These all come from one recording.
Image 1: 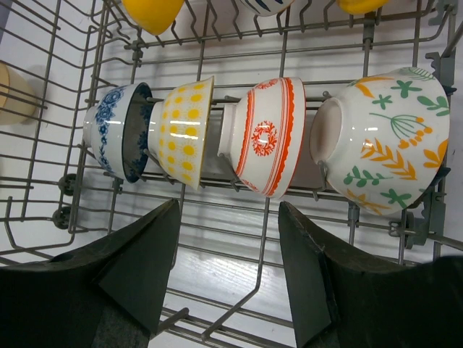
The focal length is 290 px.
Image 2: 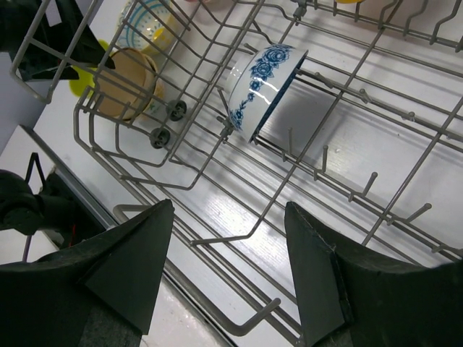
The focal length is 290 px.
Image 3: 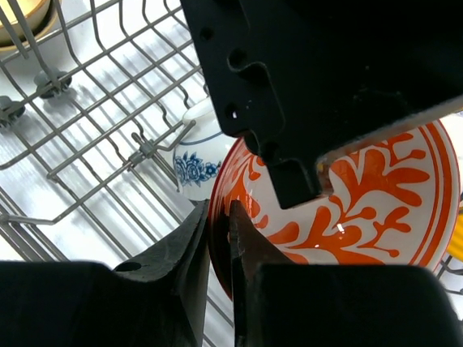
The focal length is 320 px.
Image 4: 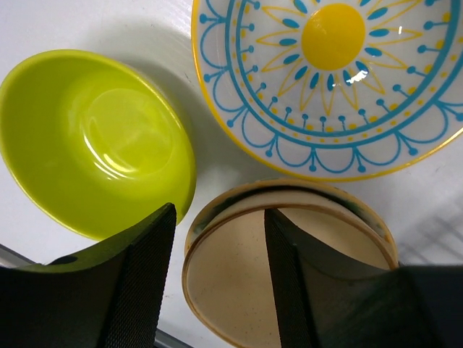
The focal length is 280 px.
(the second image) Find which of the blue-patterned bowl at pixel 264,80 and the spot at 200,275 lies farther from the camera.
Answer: spot at 200,275
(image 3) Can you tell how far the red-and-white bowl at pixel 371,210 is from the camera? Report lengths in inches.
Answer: 6.9
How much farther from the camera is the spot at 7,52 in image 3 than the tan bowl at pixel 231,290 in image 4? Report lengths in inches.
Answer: 4.1
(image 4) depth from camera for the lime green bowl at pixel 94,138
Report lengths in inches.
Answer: 7.6
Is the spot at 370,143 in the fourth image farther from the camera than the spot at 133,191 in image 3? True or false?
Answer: false
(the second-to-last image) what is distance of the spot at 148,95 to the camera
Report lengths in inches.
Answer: 13.2
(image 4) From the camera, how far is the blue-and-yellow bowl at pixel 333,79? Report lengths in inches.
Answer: 6.0
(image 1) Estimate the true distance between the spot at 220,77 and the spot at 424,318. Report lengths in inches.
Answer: 13.2
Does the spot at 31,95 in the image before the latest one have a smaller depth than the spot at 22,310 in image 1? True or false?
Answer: false
